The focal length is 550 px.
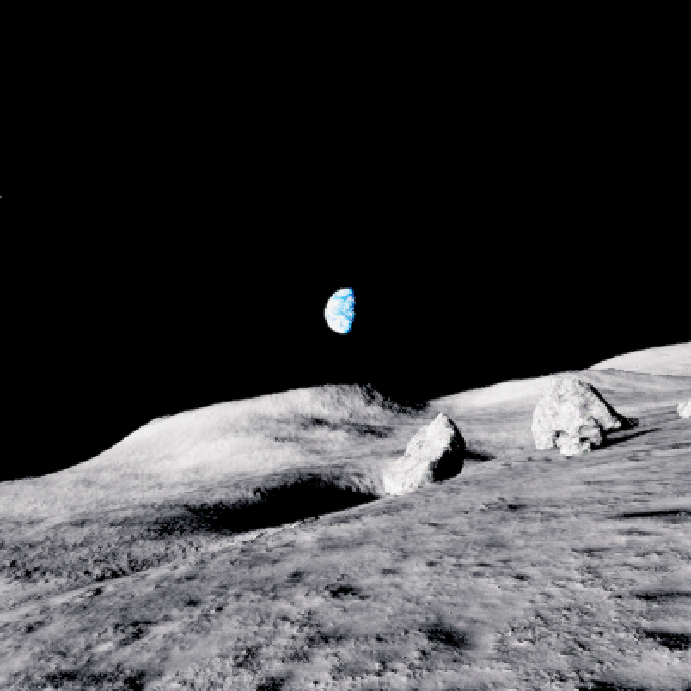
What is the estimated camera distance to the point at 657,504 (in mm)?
9545

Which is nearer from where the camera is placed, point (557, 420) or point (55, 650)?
point (55, 650)

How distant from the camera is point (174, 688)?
261 inches

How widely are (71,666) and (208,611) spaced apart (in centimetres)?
210

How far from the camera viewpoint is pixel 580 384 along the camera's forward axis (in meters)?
42.0

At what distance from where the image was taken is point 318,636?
23.2ft

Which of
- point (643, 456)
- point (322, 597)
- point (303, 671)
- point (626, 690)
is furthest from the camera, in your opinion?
point (643, 456)

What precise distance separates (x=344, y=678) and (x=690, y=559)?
14.6ft

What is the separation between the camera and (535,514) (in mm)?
11598

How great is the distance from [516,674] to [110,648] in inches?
283

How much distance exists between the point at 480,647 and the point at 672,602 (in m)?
2.10

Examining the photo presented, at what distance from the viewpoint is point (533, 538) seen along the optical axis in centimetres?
937

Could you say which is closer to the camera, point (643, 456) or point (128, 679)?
point (128, 679)

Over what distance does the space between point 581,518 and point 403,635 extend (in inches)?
213

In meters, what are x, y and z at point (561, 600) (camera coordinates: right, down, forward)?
(2.59, 3.08, 6.14)

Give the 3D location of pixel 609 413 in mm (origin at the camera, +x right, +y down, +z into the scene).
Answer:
(20690, 5523, 40048)

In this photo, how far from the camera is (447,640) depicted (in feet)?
19.2

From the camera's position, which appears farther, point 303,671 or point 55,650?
point 55,650

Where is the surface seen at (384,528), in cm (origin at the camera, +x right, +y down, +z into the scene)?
(118, 520, 1514)

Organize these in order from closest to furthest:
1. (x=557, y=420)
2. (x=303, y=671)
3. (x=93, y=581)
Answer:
(x=303, y=671) < (x=557, y=420) < (x=93, y=581)

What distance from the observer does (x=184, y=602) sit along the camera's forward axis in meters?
11.5

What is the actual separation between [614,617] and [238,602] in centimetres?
703

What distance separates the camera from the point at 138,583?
16486mm
